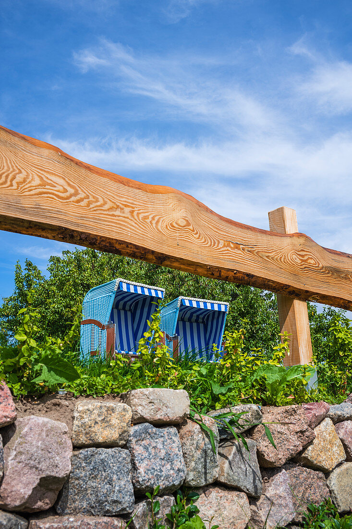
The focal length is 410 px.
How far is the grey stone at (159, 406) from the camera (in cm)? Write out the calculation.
Edge pixels: (123, 401), (190, 401)
Real span ≈ 38.8 cm
Apparent span = 190 - 123 = 67 px
Distance = focal length · real span / apparent span = 410 · 38.8 / 67 = 237.4 cm
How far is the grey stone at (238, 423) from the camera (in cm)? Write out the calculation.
Edge pixels: (217, 426), (258, 407)
Real span ≈ 30.8 cm
Apparent span = √((258 - 217)² + (426 - 407)²) = 45 px
Distance = focal length · real span / apparent span = 410 · 30.8 / 45 = 280.6 cm
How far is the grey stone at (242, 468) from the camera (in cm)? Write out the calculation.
Edge pixels: (248, 438), (248, 495)
Real span ≈ 36.8 cm
Apparent span = 495 - 438 = 57 px
Distance = focal length · real span / apparent span = 410 · 36.8 / 57 = 264.7 cm
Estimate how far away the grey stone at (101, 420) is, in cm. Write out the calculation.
Edge pixels: (73, 423), (130, 423)
Real span ≈ 31.0 cm
Apparent span = 130 - 73 = 57 px
Distance = focal length · real span / apparent span = 410 · 31.0 / 57 = 223.0 cm
